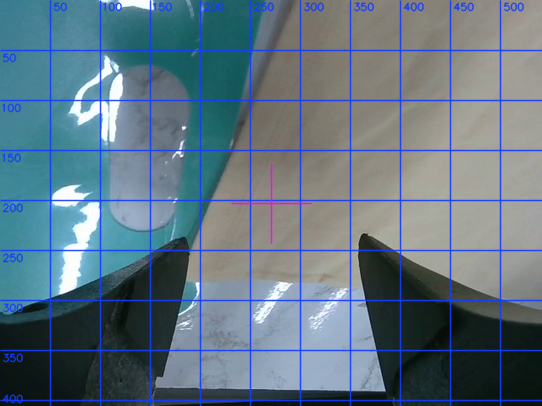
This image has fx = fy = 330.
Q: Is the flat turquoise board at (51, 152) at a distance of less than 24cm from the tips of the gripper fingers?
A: Yes.
